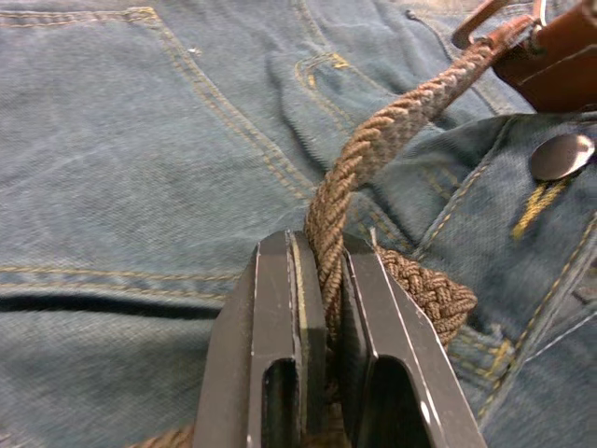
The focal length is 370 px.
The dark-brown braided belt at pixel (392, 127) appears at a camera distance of 0.09 metres.
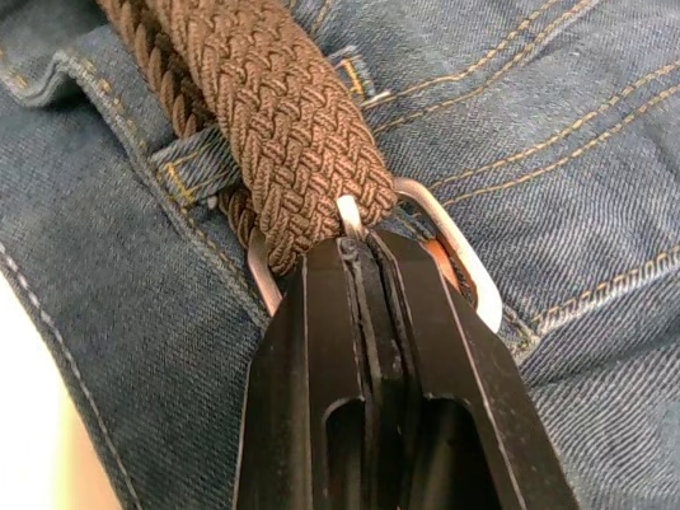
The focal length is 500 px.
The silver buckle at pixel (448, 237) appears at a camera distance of 0.10 metres.
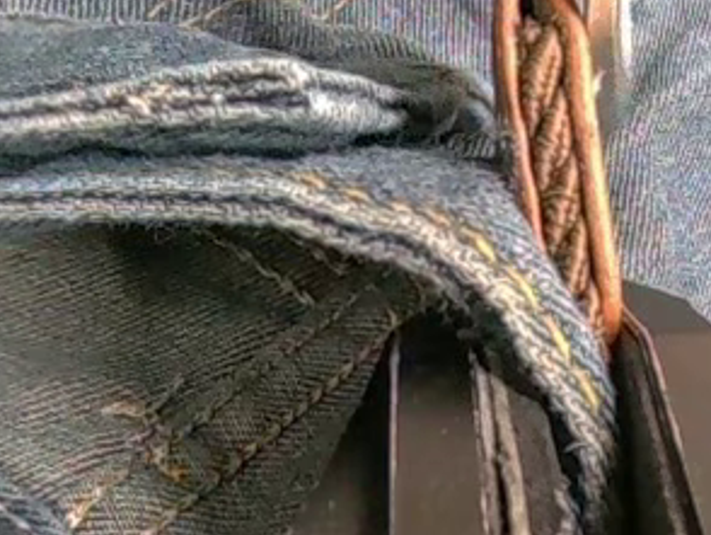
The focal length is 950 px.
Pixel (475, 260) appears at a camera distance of 0.07 metres.
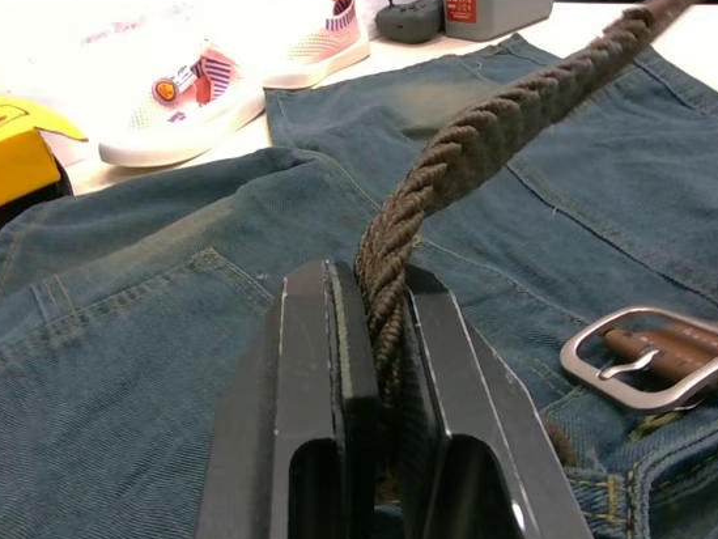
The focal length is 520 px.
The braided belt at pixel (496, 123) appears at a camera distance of 0.08 metres.
